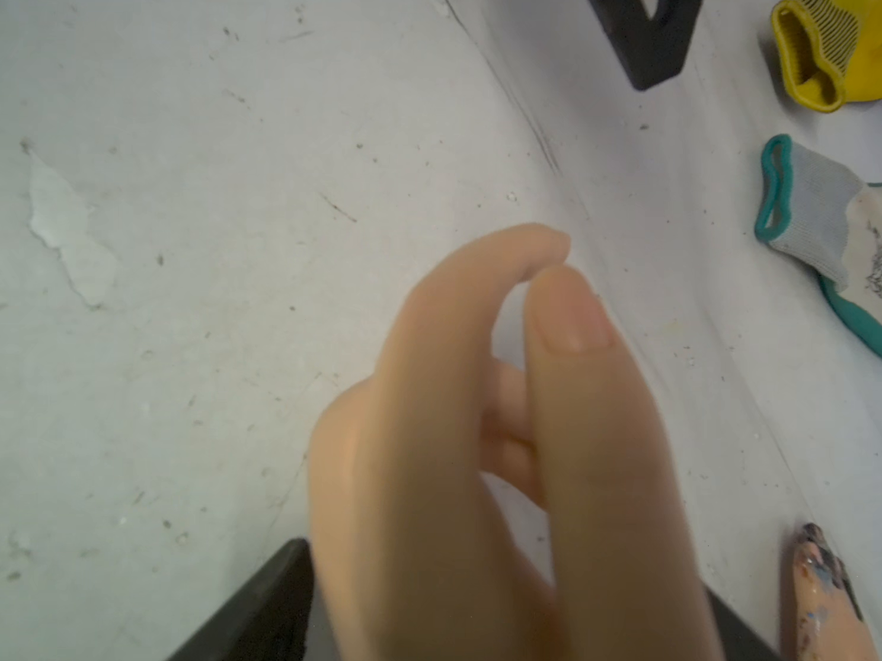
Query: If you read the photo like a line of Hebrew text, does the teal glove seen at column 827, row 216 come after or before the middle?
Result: before
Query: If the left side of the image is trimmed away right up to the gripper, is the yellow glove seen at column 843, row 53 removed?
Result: no
